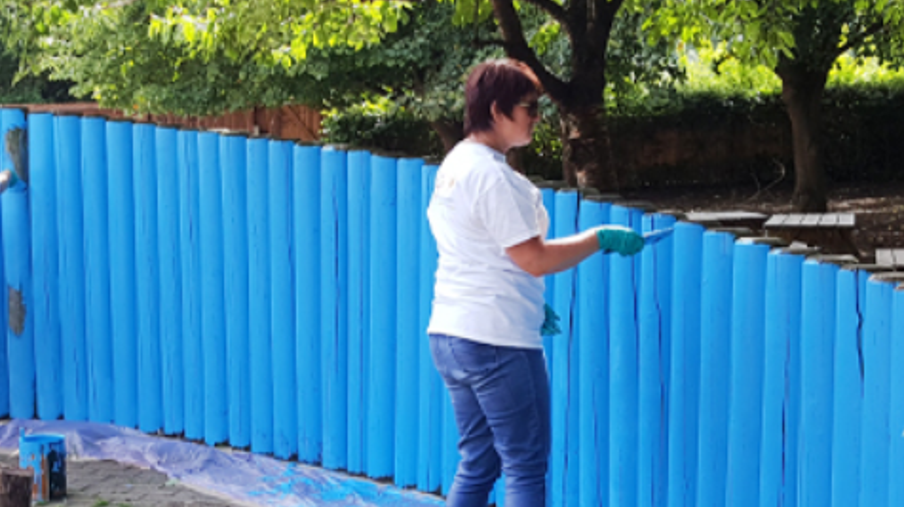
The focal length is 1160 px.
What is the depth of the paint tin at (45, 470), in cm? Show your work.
Edges: (42, 433), (42, 502)
Real span ≈ 26.5 cm
Span in the image = 502 - 433 = 69 px
Depth = focal length × real span / span in the image = 1160 × 26.5 / 69 = 445.5 cm
